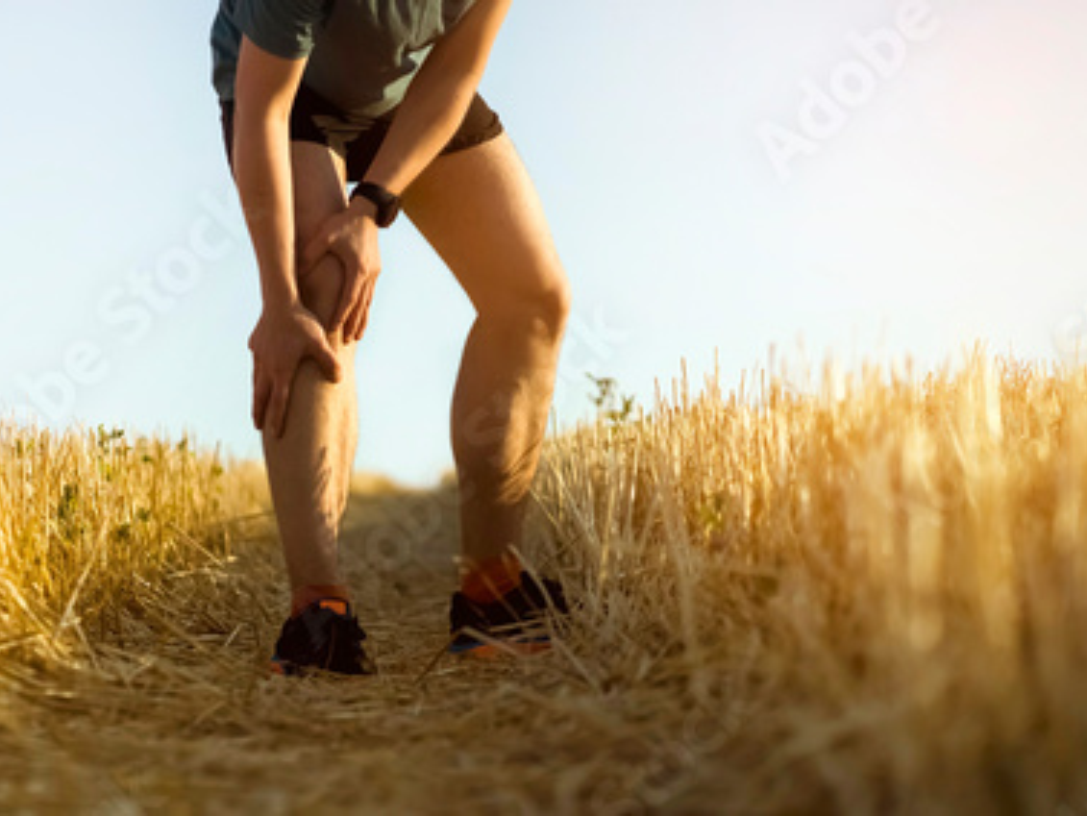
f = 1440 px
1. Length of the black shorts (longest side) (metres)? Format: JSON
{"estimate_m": 0.40}
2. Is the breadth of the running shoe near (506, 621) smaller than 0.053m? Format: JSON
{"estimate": false}
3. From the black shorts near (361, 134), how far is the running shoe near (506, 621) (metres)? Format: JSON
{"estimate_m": 0.74}
